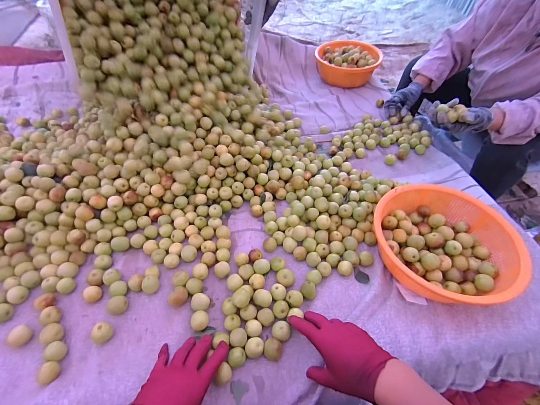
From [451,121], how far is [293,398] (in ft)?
2.242

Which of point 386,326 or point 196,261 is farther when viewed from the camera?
point 196,261

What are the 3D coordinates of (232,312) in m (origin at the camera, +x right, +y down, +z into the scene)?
(-0.066, 0.192, 0.465)

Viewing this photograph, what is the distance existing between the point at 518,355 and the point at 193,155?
76.5 centimetres

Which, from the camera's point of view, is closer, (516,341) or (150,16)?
(516,341)

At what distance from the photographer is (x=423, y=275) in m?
0.533

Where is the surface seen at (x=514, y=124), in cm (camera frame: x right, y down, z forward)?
(61.1, -19.6, 66.3)

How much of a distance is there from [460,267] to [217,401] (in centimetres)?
51.4

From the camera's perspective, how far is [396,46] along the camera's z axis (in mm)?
2288

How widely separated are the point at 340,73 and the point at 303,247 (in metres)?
0.818

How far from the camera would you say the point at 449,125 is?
64.7 cm

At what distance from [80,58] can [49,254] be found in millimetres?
456

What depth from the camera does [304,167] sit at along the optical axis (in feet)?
2.337

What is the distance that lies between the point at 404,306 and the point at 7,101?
1349 mm

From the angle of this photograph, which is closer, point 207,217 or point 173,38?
point 207,217

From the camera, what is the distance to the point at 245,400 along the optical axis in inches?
15.65

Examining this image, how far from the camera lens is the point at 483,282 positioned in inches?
19.36

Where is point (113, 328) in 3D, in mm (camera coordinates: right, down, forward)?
(-266, 214, 454)

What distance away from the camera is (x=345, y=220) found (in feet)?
2.015

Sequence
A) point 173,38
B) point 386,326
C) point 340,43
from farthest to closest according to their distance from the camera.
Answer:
point 340,43 → point 173,38 → point 386,326

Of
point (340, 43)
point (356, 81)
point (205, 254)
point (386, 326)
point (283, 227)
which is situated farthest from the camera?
point (340, 43)

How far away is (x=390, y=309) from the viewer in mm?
478

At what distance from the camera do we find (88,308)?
479mm
